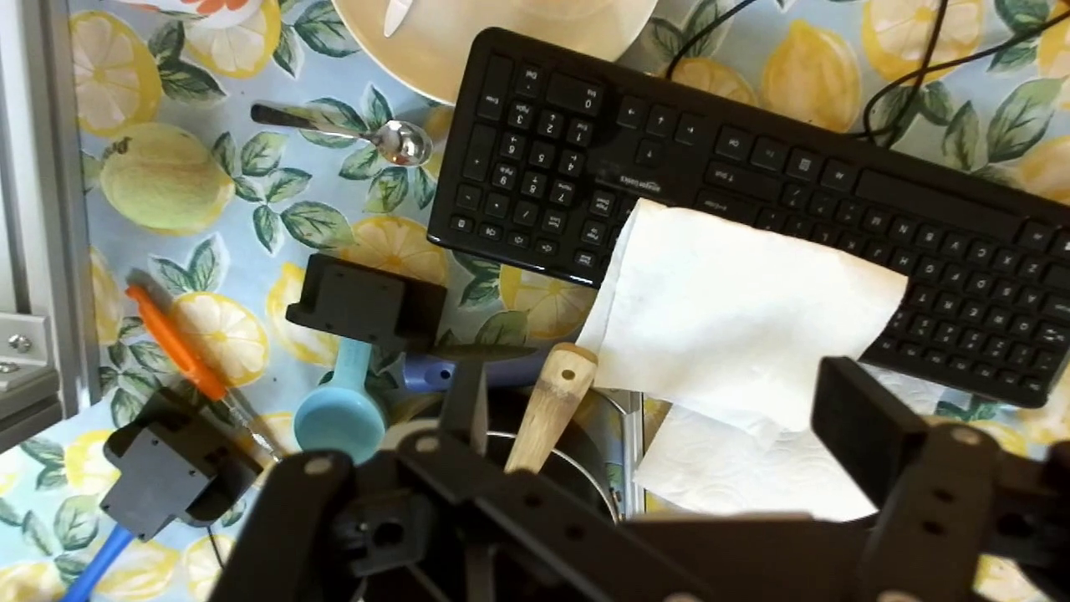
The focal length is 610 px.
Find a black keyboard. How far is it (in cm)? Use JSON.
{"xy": [581, 136], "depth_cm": 37.5}
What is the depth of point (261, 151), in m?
0.427
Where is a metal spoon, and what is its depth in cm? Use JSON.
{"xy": [403, 143], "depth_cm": 40.3}
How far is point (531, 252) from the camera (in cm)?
39.9
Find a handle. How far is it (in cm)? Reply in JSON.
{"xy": [566, 377], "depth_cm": 33.7}
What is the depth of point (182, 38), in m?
0.409
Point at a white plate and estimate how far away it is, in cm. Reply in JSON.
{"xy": [592, 26], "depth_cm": 38.9}
